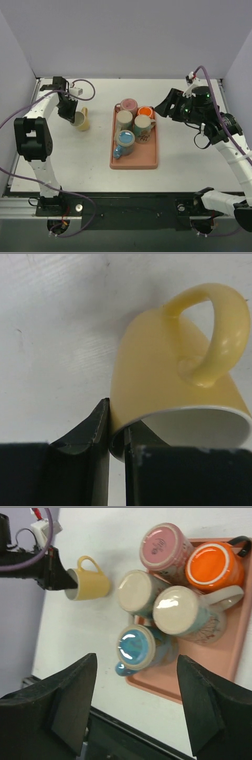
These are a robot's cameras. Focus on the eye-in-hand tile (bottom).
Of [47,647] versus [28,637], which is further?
[28,637]

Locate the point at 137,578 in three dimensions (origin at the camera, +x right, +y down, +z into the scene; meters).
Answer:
(0.020, -0.094, 0.351)

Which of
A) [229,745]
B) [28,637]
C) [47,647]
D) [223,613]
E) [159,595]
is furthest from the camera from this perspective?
[28,637]

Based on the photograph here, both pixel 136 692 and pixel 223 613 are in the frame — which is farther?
pixel 136 692

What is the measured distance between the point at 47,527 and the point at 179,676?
1.461ft

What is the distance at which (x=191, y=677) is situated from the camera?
4.33 inches

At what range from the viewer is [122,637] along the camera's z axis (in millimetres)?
389

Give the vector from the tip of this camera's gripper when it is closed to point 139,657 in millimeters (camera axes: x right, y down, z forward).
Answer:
(16, 24, 218)

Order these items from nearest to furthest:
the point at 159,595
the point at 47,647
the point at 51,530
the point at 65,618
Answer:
the point at 159,595 → the point at 51,530 → the point at 65,618 → the point at 47,647

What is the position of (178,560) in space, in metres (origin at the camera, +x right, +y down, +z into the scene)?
(0.089, -0.126, 0.346)

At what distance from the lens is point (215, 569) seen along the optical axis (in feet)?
1.062

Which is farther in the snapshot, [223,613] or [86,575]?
[86,575]

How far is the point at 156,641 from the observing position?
1.194ft

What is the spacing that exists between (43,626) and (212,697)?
79.0 cm

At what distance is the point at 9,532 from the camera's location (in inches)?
17.00

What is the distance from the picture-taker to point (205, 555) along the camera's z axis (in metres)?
0.337

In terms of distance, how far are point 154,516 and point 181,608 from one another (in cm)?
35.0

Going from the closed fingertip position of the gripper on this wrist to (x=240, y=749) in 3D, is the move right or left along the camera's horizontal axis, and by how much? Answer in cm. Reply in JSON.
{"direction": "right", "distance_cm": 2.8}

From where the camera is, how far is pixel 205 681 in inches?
3.53

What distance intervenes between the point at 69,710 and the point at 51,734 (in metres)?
0.019

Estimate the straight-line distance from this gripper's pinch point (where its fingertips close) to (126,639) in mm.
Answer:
236

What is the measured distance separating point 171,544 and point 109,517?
0.368 m

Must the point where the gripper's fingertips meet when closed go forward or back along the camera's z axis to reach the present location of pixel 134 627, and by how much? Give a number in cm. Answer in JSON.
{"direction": "forward", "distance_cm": 22.9}

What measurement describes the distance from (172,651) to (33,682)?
0.598 metres

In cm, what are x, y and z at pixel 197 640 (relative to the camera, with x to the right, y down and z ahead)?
(12.5, 1.2, 35.5)

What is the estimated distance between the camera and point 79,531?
27.75 inches

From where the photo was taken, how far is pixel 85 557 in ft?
1.702
